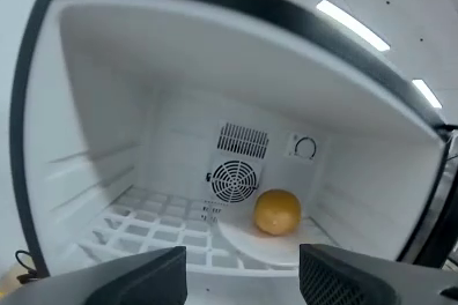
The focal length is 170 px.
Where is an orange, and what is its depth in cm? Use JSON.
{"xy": [275, 213], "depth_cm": 22.4}
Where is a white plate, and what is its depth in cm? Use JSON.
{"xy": [252, 245], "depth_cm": 20.8}
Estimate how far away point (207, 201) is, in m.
0.298
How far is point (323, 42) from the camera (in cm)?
8.2
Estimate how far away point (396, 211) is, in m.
0.170
